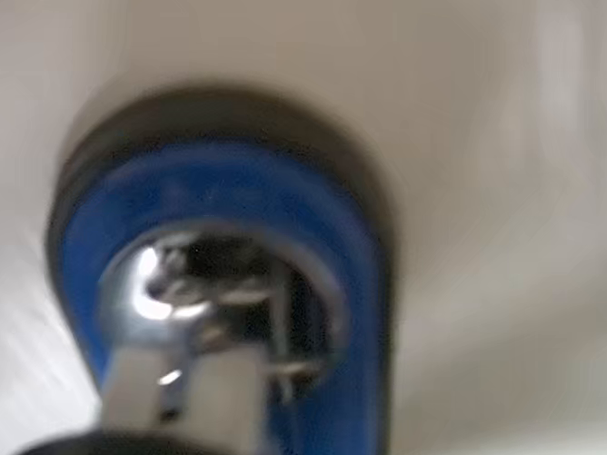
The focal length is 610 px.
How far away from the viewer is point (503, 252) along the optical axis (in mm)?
80

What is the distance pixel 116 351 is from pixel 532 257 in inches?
1.93

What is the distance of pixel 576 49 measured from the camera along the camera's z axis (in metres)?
0.068

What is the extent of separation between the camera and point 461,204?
0.249 feet

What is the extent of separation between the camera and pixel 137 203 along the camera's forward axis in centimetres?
6.6

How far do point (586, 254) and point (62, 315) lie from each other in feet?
0.201

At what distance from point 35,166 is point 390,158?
4.0 cm

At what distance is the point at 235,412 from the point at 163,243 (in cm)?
2.0

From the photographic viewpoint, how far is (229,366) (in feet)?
0.242

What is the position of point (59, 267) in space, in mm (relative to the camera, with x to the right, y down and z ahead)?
(-30, 4, 71)

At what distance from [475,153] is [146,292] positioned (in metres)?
0.037

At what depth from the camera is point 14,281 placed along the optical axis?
77mm

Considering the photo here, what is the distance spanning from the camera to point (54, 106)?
65mm

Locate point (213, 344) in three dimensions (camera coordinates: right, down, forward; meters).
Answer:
(-0.011, 0.013, 0.075)

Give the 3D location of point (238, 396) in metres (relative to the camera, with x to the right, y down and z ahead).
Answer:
(-0.008, 0.018, 0.071)

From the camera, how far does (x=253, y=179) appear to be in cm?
6.7

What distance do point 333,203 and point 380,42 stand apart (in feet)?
0.050

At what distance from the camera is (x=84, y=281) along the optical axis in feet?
0.232
